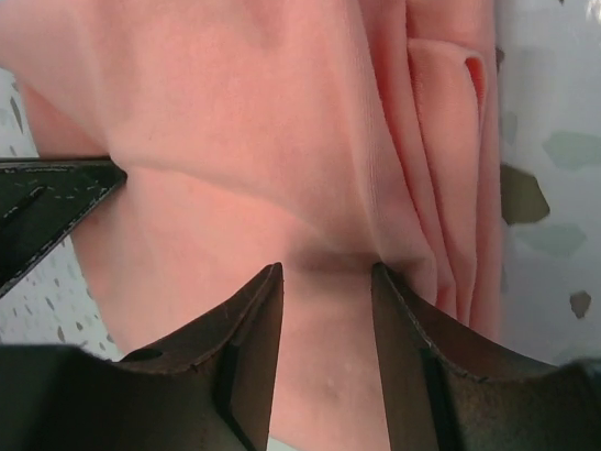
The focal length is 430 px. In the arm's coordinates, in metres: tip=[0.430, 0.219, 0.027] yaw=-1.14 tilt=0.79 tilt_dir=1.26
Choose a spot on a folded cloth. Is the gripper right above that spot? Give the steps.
Folded cloth: at (245, 96)
Going straight down, the gripper lands at: (336, 269)
Error right in the picture ~ -0.034 m
Error up in the picture ~ 0.057 m
Picture right, in the arm's axes = (cos(yaw), sin(yaw)) = (cos(-1.14), sin(-1.14)) = (0.418, -0.909)
Picture up, in the arm's axes = (-sin(yaw), cos(yaw)) = (0.909, 0.418)
Move = error right * picture right + error up * picture up = -0.034 * (0.418, -0.909) + 0.057 * (0.909, 0.418) = (0.038, 0.055) m
Goal = tip + move = (0.430, 0.219) + (0.038, 0.055) = (0.468, 0.274) m
Distance to move = sqrt(0.038**2 + 0.055**2) = 0.067 m
Lined up (within 0.02 m)? 0.067 >= 0.02, so no
